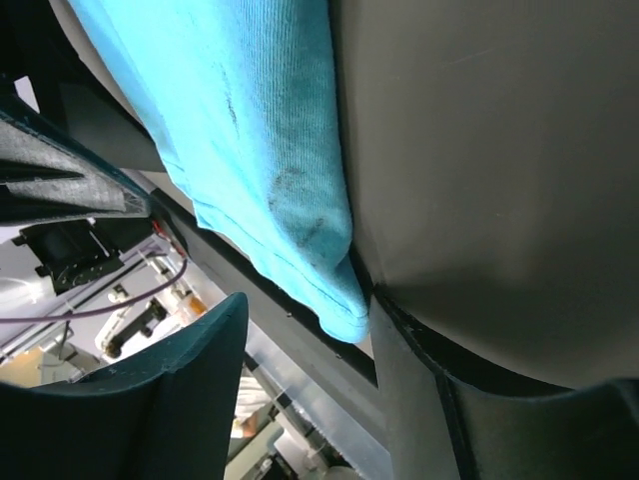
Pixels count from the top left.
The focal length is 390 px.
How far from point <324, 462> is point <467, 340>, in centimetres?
The distance is about 100.7 centimetres.
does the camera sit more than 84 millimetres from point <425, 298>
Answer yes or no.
Yes.
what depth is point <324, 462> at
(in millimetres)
Point <324, 462> sits about 980 millimetres away.
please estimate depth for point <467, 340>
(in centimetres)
Roughly 12.0 centimetres.
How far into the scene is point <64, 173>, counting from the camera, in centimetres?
About 19.4 centimetres.
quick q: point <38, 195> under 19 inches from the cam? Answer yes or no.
Yes.
